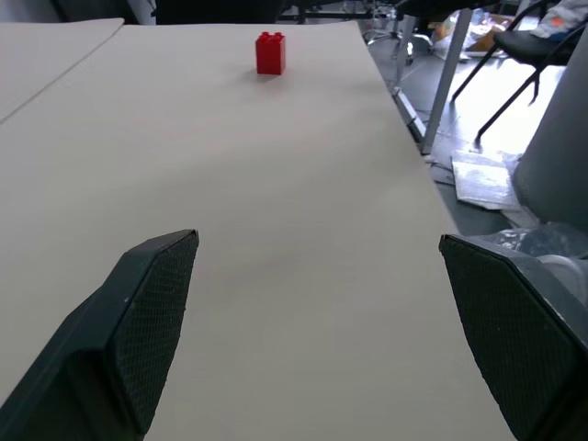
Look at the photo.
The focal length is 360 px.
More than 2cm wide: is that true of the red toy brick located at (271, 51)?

yes

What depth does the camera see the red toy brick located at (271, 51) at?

approximately 0.462m

